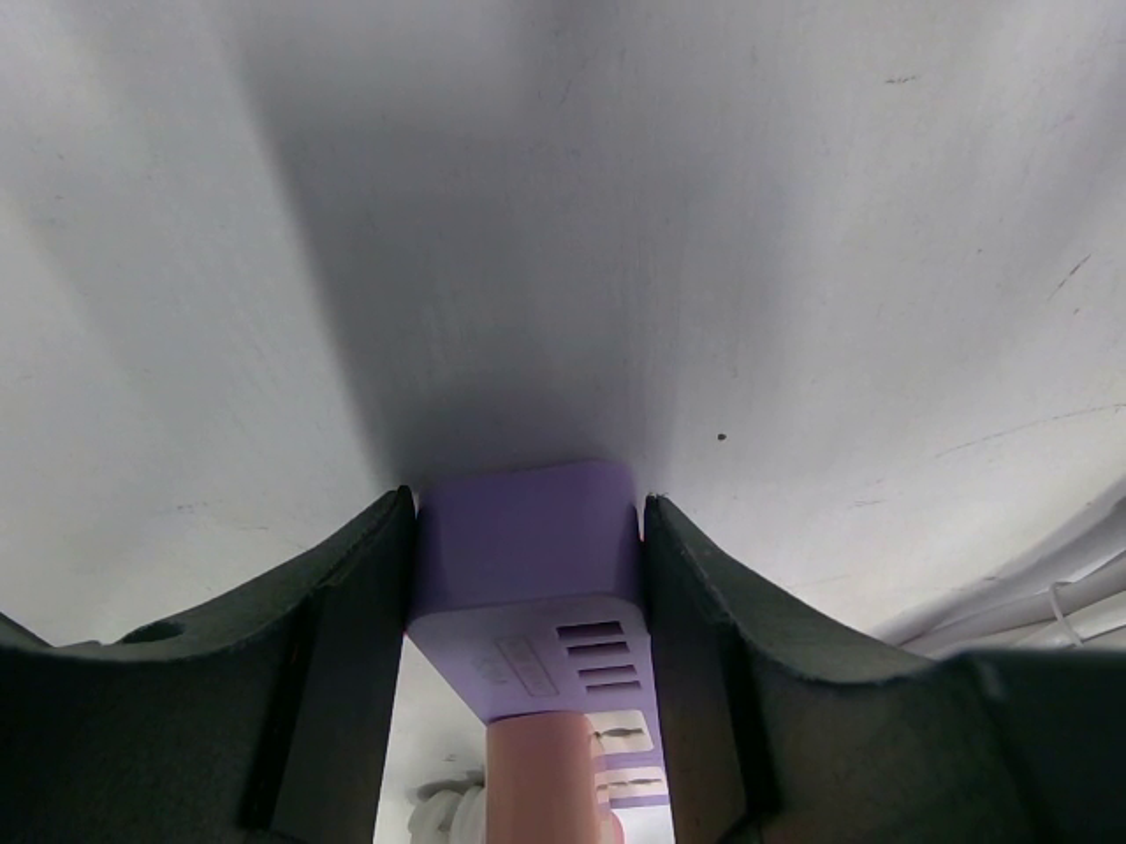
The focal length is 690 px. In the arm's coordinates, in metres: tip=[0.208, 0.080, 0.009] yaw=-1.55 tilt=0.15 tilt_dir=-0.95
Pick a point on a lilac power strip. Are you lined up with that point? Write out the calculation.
Lilac power strip: pixel (525, 614)
Where the gripper would land: (533, 508)
Offset right in the picture ≈ -0.003 m
Offset up in the picture ≈ 0.002 m
Picture right, in the arm's axes = (cos(yaw), sin(yaw)) = (cos(-1.55), sin(-1.55)) = (0.021, -1.000)
Picture up, in the arm's axes = (-sin(yaw), cos(yaw)) = (1.000, 0.021)
Move = offset right × picture right + offset up × picture up = -0.003 × (0.021, -1.000) + 0.002 × (1.000, 0.021) = (0.002, 0.003) m
New position = tip + move = (0.208, 0.080) + (0.002, 0.003) = (0.210, 0.083) m
Length of the move = √(0.002² + 0.003²) = 0.004 m
Lined up (within 0.02 m)? 0.004 < 0.02, so yes
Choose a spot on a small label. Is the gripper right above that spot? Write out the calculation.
Small label: pixel (518, 651)
Where the gripper would land: (533, 508)
Offset right in the picture ≈ -0.005 m
Offset up in the picture ≈ -0.014 m
Picture right, in the arm's axes = (cos(yaw), sin(yaw)) = (cos(-1.55), sin(-1.55)) = (0.021, -1.000)
Picture up, in the arm's axes = (-sin(yaw), cos(yaw)) = (1.000, 0.021)
Move = offset right × picture right + offset up × picture up = -0.005 × (0.021, -1.000) + (-0.014) × (1.000, 0.021) = (-0.014, 0.005) m
New position = tip + move = (0.208, 0.080) + (-0.014, 0.005) = (0.194, 0.085) m
Length of the move = √((-0.014)² + 0.005²) = 0.015 m
Lined up (within 0.02 m)? 0.015 < 0.02, so yes
